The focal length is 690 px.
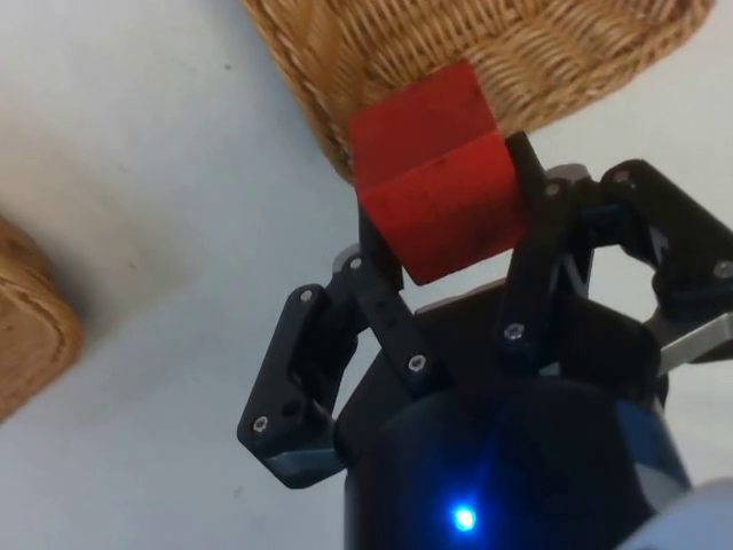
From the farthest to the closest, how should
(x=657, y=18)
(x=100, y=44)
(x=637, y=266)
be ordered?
(x=637, y=266) → (x=100, y=44) → (x=657, y=18)

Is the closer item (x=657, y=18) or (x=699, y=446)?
(x=657, y=18)

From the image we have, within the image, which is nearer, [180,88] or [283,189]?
[180,88]

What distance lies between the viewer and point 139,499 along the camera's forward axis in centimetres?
59.4

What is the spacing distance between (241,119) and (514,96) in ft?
0.486

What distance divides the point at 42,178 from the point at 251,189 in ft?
0.378

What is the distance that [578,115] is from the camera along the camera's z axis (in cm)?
40.5

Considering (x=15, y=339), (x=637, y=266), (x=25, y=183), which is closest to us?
(x=25, y=183)

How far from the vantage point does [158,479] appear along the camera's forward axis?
1.901 feet

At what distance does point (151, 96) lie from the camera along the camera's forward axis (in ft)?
1.222

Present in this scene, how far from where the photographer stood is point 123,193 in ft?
1.336

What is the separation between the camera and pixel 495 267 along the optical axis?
1.546 feet

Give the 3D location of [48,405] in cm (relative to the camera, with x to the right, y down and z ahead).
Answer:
(-23.3, 8.6, 51.2)

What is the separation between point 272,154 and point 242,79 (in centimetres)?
4.6

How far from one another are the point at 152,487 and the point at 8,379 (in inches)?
8.02

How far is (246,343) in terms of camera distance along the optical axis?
0.492 meters

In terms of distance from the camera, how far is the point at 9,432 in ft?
1.726

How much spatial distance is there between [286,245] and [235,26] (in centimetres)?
13.8

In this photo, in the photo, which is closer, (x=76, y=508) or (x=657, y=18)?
(x=657, y=18)

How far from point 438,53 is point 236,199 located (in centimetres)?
14.5

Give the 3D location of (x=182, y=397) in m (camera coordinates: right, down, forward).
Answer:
(-0.138, 0.082, 0.520)

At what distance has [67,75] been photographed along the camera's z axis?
0.361m

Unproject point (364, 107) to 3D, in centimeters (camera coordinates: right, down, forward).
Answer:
(-0.2, -9.1, 35.3)
